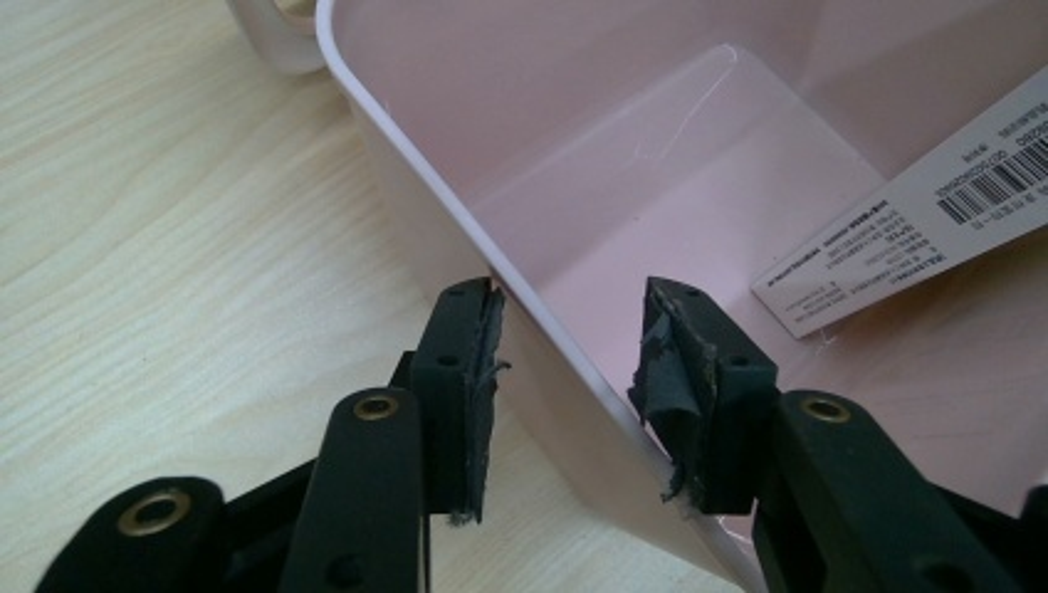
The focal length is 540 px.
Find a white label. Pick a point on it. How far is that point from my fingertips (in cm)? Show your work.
Where the fingertips would meet: pixel (569, 332), depth ≈ 11.4 cm
White label: pixel (913, 196), depth ≈ 16.0 cm
Forward = object depth - fingertip depth = 16.0 - 11.4 = 4.6 cm
Right of the fingertips ≈ 10.7 cm
Down from the fingertips ≈ -3.8 cm
Distance = √(forward² + right² + down²) = √(4.6² + 10.7² + (-3.8)²) = 12.3 cm
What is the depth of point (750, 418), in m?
0.074
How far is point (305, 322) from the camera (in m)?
0.213
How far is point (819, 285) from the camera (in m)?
0.203
